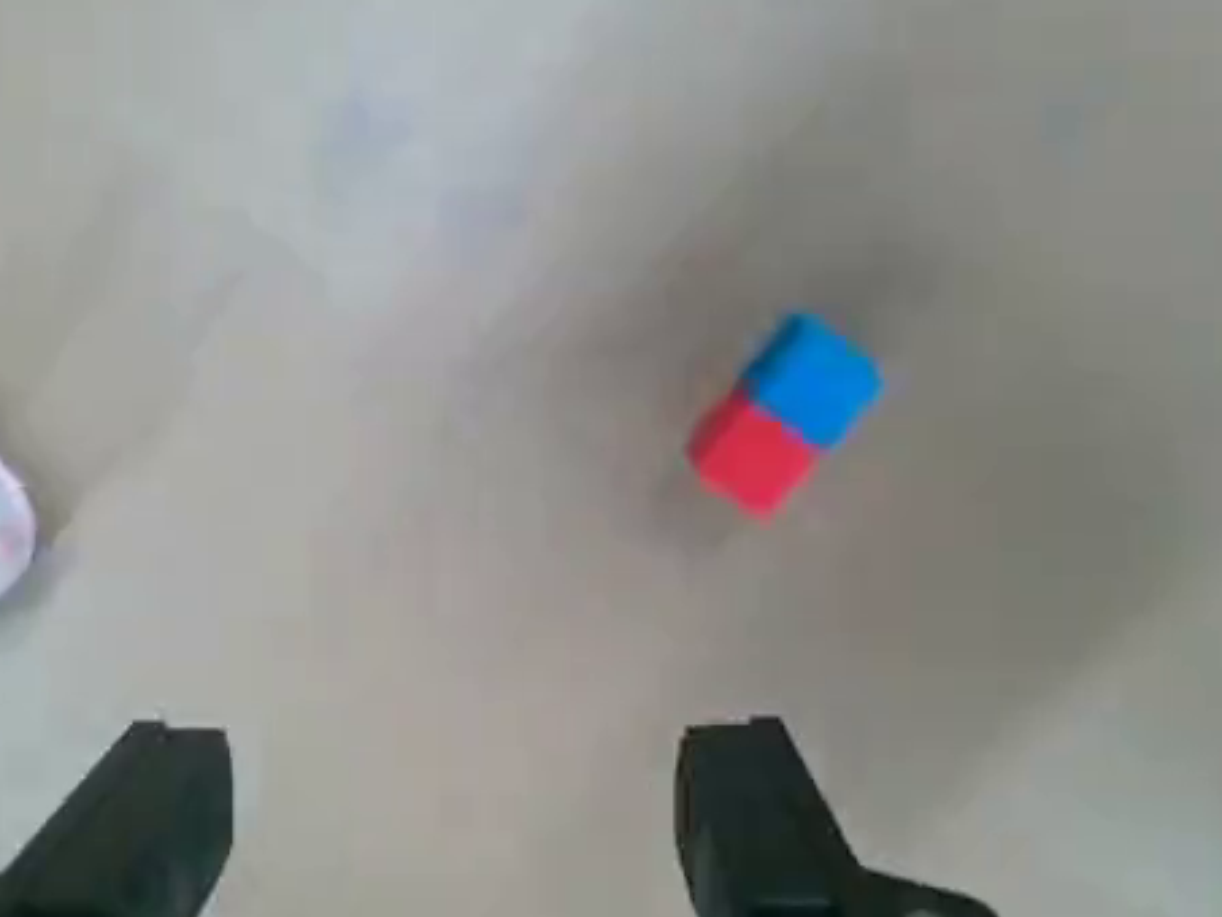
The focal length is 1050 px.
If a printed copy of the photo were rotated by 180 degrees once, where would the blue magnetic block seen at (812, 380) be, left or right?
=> left
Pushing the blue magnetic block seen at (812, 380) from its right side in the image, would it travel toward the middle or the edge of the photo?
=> the middle
